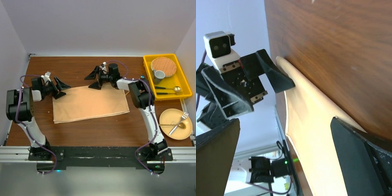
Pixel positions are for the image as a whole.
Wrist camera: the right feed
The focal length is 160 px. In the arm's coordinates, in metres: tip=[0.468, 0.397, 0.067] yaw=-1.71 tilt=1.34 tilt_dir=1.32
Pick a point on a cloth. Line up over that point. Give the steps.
Cloth: pixel (316, 122)
Where the gripper would land: (331, 111)
Offset right in the image ≈ -0.029 m
Offset up in the image ≈ -0.057 m
Image right, in the arm's axes = (cos(yaw), sin(yaw)) = (cos(-1.71), sin(-1.71)) = (-0.139, -0.990)
Image up, in the arm's axes = (-sin(yaw), cos(yaw)) = (0.990, -0.139)
Move = offset right × image right + offset up × image up = -0.029 × (-0.139, -0.990) + (-0.057) × (0.990, -0.139) = (-0.052, 0.037) m
New position = tip + move = (0.468, 0.397) + (-0.052, 0.037) = (0.416, 0.434) m
Distance to move = √((-0.052)² + 0.037²) = 0.064 m
Lined up already (within 0.02 m)? 0.064 ≥ 0.02, so no
